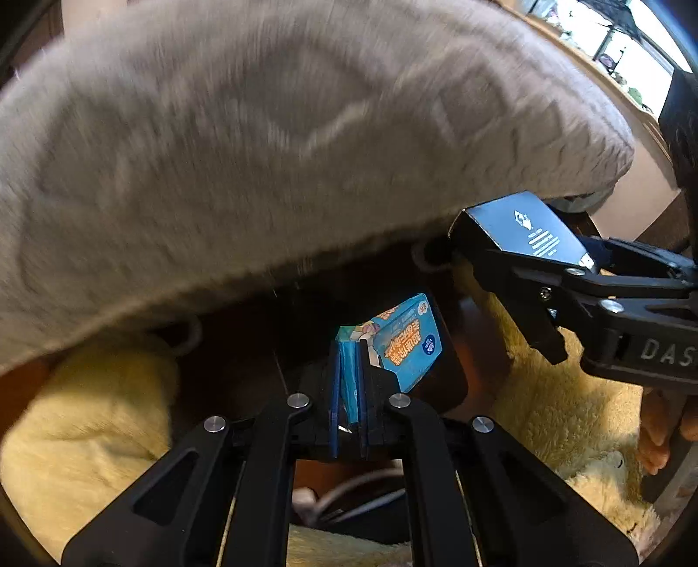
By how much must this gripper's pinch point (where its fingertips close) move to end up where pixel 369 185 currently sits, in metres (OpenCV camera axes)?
(0.011, -0.089, 0.016)

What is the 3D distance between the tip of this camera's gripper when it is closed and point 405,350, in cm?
3.4

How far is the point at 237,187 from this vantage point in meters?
0.11

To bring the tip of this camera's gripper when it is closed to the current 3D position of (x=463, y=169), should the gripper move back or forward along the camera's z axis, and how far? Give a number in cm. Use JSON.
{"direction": "forward", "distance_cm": 3.7}

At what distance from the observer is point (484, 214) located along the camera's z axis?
0.371 feet

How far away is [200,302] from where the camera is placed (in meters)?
0.21

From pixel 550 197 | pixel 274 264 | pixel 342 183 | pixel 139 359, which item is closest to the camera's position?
pixel 342 183

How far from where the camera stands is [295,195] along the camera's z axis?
130 mm

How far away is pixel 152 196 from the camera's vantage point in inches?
3.47

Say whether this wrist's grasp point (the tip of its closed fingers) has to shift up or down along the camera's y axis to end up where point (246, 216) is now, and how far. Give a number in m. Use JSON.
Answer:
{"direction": "up", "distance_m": 0.068}

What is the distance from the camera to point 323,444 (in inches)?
2.43

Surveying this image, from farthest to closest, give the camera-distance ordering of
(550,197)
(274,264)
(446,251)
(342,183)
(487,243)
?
(446,251) > (550,197) > (274,264) > (342,183) > (487,243)

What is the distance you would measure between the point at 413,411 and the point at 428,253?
535mm

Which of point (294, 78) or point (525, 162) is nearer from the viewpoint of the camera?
point (294, 78)

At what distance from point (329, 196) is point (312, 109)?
5.4cm

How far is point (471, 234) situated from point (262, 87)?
108mm

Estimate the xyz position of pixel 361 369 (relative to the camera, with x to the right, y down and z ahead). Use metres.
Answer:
(0.004, 0.032, 0.093)

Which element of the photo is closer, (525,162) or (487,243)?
(487,243)

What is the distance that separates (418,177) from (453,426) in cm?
14.2

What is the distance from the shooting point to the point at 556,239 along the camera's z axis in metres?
0.11

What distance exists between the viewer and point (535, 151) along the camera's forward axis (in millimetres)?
171

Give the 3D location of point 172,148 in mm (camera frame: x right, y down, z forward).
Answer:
(-68, -51, 77)

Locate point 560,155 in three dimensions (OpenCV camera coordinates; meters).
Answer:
(0.215, -0.128, 0.189)

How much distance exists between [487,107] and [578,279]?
0.381ft

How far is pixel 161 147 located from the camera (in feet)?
0.24

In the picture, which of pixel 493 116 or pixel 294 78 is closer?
pixel 294 78

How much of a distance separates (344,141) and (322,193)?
33 mm
